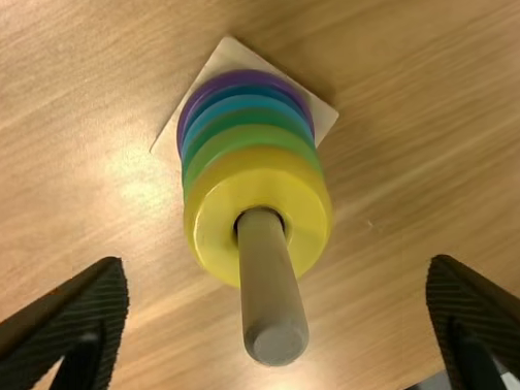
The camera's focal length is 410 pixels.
The wooden peg at column 270, row 295 has a width of 1.4 cm.
The picture puts the wooden peg at column 270, row 295 at a depth of 9.3 cm.
